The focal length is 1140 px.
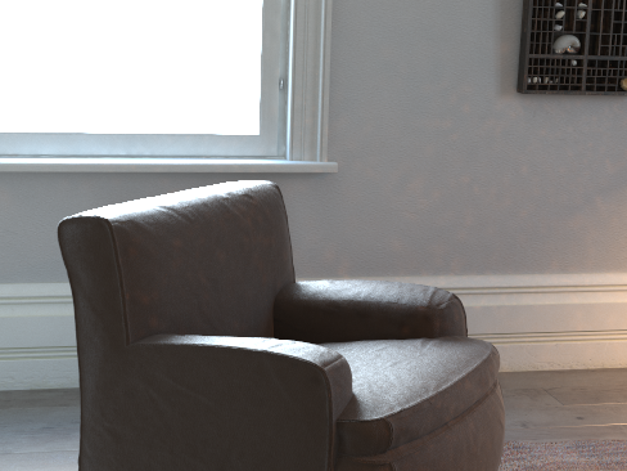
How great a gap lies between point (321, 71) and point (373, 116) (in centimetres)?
26

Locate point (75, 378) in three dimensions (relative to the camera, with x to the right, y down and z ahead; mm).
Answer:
(-809, 483, 3919)

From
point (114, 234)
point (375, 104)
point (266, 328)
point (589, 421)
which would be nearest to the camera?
point (114, 234)

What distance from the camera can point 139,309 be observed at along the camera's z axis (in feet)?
8.90

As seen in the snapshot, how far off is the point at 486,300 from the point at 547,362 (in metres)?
0.34

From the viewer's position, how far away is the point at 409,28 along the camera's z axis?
3982 millimetres

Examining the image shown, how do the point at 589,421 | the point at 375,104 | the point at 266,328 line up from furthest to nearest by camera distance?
the point at 375,104, the point at 589,421, the point at 266,328

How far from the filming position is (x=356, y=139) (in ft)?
13.2

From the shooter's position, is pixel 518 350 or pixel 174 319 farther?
pixel 518 350

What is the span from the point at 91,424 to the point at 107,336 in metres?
0.23

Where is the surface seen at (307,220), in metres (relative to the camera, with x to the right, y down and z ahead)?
(-0.02, -0.05, 4.03)

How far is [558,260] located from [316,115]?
3.56 feet

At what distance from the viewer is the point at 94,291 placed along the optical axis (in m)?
2.71

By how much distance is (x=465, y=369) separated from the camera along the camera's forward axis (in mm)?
2767

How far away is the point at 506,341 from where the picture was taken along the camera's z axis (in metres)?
4.24

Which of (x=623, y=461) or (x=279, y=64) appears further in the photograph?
(x=279, y=64)

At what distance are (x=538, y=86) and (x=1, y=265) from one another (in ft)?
6.53

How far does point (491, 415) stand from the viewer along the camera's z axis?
283 cm

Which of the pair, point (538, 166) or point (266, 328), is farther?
point (538, 166)

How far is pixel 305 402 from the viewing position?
247 cm

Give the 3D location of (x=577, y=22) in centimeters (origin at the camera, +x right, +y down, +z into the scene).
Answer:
(96, -77, 409)

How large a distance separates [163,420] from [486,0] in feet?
6.86

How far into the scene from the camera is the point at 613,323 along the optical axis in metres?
4.32
